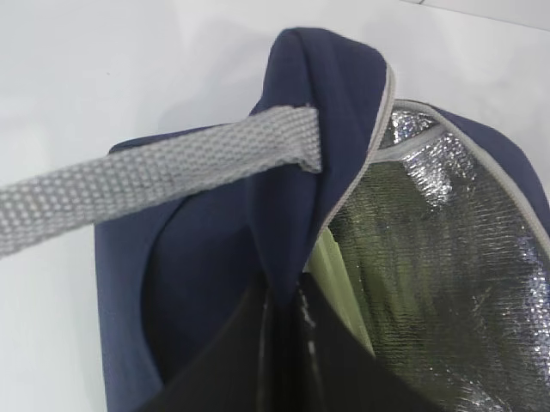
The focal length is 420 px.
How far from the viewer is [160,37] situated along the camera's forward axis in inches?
14.84

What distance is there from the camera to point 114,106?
345mm

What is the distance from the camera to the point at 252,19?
0.420 meters

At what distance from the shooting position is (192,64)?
382mm

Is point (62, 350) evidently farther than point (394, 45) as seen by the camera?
No

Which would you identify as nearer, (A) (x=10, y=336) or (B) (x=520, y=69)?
(A) (x=10, y=336)

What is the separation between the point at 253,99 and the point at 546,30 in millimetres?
447

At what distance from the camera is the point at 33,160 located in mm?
313

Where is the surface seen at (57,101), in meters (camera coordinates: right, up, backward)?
(-0.169, 0.070, -0.330)

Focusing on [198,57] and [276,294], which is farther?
[198,57]

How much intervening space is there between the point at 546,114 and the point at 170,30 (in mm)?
456

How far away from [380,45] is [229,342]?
449 millimetres

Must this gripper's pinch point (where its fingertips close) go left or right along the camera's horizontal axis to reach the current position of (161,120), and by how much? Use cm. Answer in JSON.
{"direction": "left", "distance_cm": 9.8}

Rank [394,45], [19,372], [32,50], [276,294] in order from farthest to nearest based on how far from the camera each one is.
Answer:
[394,45] → [32,50] → [19,372] → [276,294]

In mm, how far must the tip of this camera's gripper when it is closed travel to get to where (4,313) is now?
248

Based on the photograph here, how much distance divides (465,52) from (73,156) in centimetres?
44.8

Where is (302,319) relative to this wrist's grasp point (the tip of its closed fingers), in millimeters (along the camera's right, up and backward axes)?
(3, 5, 30)

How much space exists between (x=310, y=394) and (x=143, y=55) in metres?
0.355

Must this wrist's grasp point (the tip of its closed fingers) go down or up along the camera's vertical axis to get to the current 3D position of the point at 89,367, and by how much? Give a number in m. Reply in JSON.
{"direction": "down", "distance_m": 0.088}

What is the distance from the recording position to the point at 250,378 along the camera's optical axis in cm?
6.9

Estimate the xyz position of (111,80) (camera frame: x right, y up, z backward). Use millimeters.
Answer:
(-135, 92, -350)

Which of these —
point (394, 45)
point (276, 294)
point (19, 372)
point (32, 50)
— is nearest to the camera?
point (276, 294)

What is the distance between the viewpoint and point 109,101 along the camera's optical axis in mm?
345

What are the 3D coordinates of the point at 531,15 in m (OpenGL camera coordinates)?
(0.325, 0.225, -0.540)

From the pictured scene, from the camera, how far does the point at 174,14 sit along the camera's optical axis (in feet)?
1.274

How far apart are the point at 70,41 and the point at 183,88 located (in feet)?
0.310

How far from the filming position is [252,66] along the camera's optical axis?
40.4 cm
